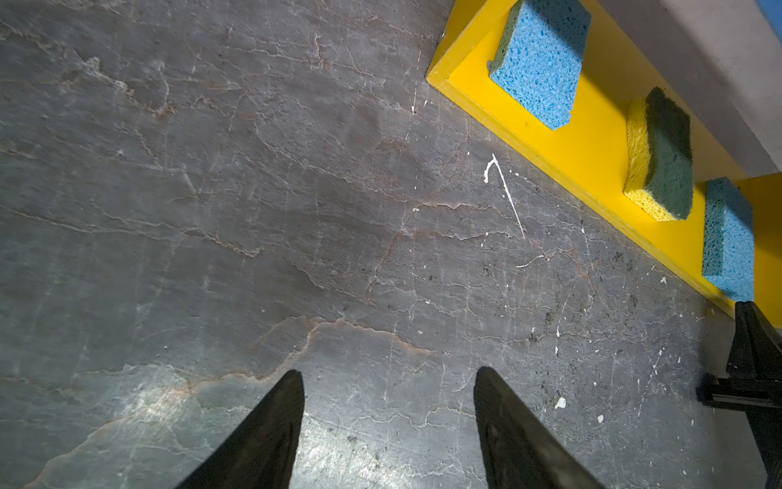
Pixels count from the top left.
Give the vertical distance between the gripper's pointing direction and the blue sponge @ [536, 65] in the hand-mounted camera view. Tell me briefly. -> Roughly 102 millimetres up.
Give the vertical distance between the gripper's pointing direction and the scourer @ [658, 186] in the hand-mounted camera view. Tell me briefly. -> Roughly 11 millimetres up.
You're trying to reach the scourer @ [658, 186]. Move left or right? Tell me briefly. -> Right!
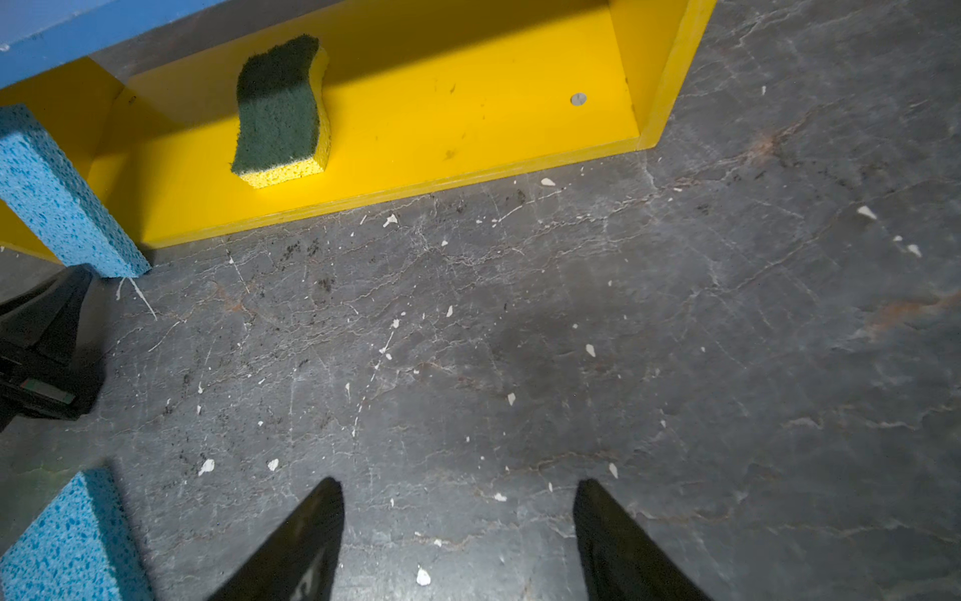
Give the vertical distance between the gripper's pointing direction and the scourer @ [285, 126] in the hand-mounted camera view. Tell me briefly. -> Roughly 84 millimetres up.
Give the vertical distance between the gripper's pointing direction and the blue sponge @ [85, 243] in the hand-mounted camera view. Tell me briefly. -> Roughly 7 millimetres up.
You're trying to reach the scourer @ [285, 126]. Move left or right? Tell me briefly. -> Left!
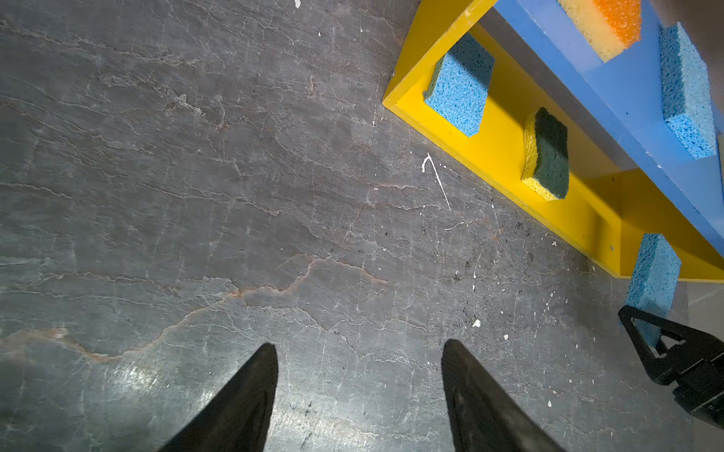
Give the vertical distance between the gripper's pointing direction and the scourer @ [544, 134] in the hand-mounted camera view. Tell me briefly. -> Roughly 25 millimetres up.
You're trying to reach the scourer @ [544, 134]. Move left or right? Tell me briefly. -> Right!
